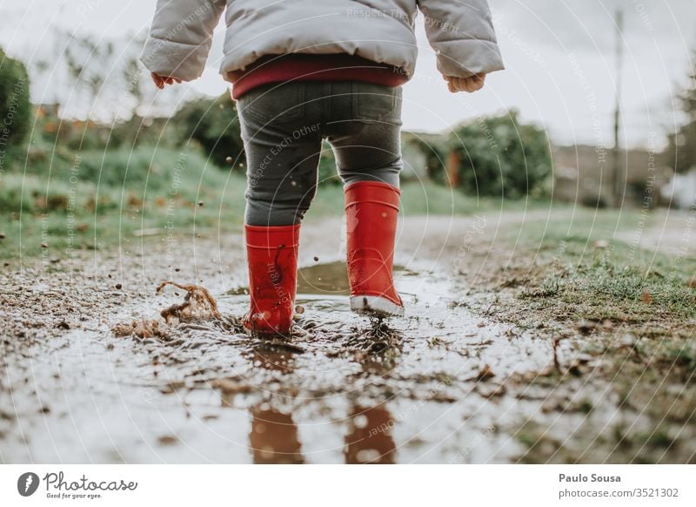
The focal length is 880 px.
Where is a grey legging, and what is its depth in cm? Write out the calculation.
Position in the image: (302, 135)
Endpoints: (248, 172), (399, 104)
Apparent size = sqrt((399 - 248)^2 + (172 - 104)^2) = 166 px
Physical size: about 24.8 cm
Depth = focal length * physical size / apparent size = 880 * 24.8 / 166 = 131.5 cm
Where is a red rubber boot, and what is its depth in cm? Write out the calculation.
Position in the image: (371, 247)
Endpoints: (370, 181), (375, 314)
Apparent size = sqrt((375 - 370)^2 + (314 - 181)^2) = 133 px
Physical size: about 20.8 cm
Depth = focal length * physical size / apparent size = 880 * 20.8 / 133 = 137.6 cm
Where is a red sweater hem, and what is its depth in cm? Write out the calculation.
Position in the image: (312, 70)
Endpoints: (227, 74), (401, 69)
Apparent size = sqrt((401 - 227)^2 + (74 - 69)^2) = 174 px
Physical size: about 25.2 cm
Depth = focal length * physical size / apparent size = 880 * 25.2 / 174 = 127.4 cm
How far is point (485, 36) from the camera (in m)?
1.325
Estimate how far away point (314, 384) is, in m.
1.163
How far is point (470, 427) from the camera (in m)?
1.084
